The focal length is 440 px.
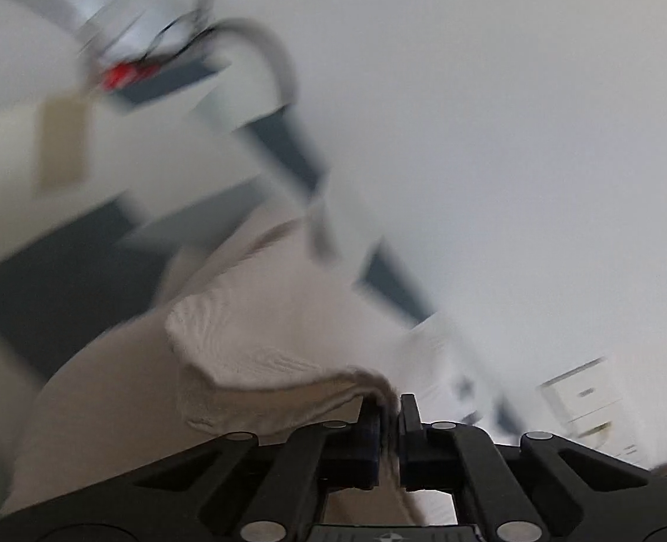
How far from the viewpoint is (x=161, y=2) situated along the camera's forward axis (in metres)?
0.36

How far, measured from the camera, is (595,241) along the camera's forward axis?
41.7 cm

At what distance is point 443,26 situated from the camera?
14.32 inches

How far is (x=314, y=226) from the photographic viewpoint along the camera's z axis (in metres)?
0.41

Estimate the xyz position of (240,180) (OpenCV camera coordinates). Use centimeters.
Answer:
(-7.9, -7.5, 35.8)

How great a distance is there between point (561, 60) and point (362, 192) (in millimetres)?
249

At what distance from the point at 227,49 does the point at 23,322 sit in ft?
1.12

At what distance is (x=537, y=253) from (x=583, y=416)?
0.27 metres

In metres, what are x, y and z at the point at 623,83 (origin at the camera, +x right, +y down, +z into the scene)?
(0.274, -0.191, 0.332)

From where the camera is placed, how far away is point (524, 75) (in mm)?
363

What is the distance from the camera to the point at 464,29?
360 mm

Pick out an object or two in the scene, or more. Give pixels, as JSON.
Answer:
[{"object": "white ribbed garment", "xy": [270, 365]}]

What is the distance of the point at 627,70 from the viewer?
324mm

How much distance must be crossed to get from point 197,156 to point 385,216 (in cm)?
22.0

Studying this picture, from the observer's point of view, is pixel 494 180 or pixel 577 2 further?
pixel 494 180

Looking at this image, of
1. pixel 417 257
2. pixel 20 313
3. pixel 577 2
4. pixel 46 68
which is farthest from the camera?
pixel 417 257

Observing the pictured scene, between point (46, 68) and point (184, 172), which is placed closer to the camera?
point (46, 68)

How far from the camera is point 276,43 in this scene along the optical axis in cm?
41.5
